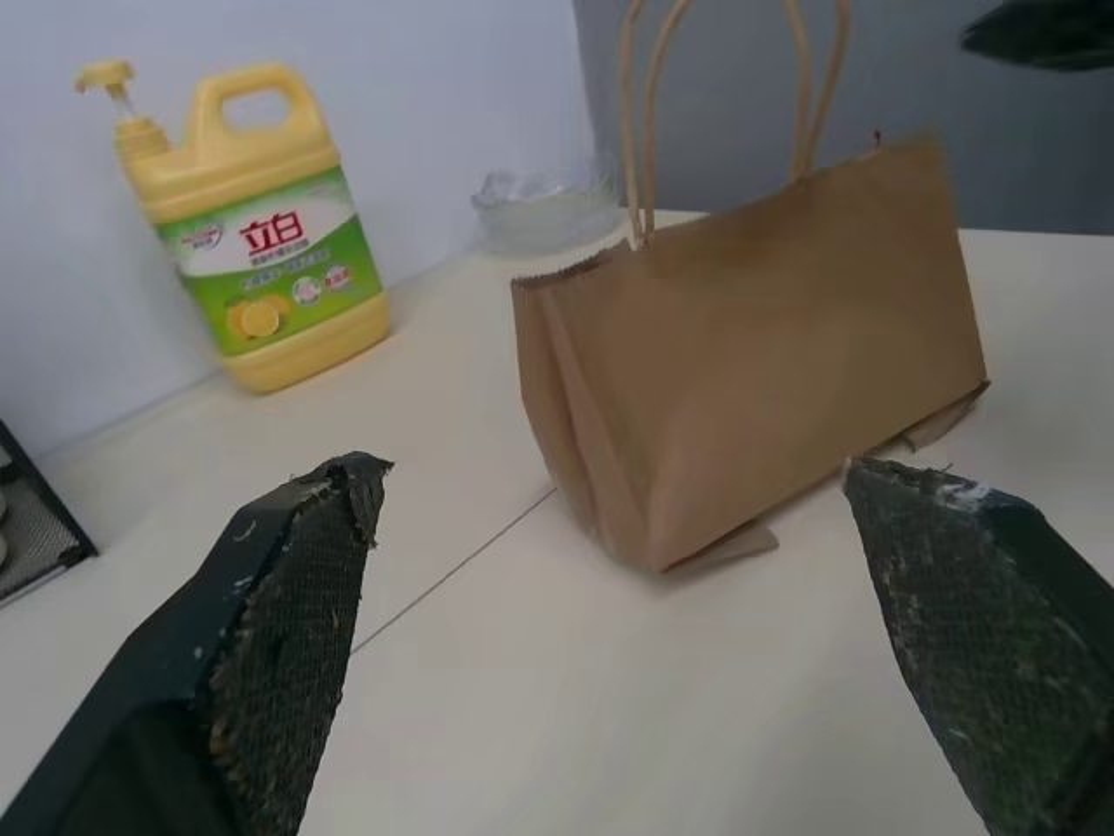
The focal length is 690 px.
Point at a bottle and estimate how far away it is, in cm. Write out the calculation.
Position in the image: (253, 216)
Edge pixels: (163, 241), (337, 149)
Apparent size = √((337 − 163)² + (241 − 149)²) = 197 px
Real size ≈ 14.5 cm
Distance from the camera = focal length × real size ÷ apparent size = 690 × 14.5 ÷ 197 = 50.8 cm
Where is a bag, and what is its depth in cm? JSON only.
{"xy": [705, 366], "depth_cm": 28.7}
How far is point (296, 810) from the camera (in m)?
0.072
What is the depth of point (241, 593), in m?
0.064
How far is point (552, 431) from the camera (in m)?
0.290
